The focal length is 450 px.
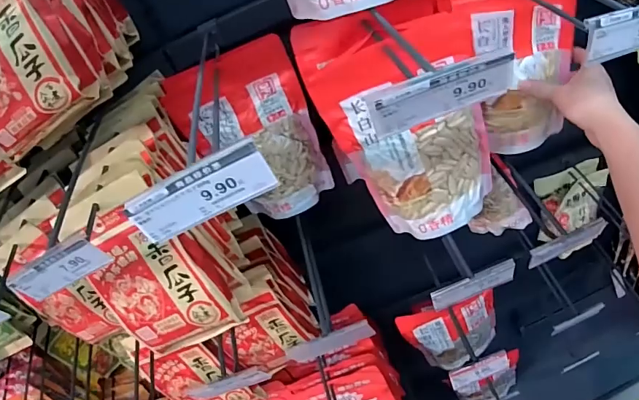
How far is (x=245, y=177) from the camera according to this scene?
0.957 ft

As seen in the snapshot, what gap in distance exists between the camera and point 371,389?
79.3cm

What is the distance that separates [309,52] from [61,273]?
34.1cm

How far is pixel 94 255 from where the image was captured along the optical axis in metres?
0.318

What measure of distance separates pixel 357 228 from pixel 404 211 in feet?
1.849

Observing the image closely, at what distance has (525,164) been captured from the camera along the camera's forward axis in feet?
2.984

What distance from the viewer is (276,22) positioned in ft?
2.048

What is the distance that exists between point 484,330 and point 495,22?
26.77 inches

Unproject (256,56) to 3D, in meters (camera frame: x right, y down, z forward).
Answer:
(-0.080, -0.174, 0.527)

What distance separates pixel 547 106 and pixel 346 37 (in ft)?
0.874

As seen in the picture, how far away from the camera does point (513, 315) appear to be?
1.233 m

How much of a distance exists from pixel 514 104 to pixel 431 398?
985 millimetres

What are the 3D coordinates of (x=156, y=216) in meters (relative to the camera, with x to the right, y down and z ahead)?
(-0.111, 0.009, 0.292)

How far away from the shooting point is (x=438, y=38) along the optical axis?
0.404 metres

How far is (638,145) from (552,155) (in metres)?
0.597

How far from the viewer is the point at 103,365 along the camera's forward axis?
0.891 m

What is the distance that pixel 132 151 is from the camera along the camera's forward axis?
43.6 cm

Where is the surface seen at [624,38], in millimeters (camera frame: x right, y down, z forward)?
(224, -131, 268)
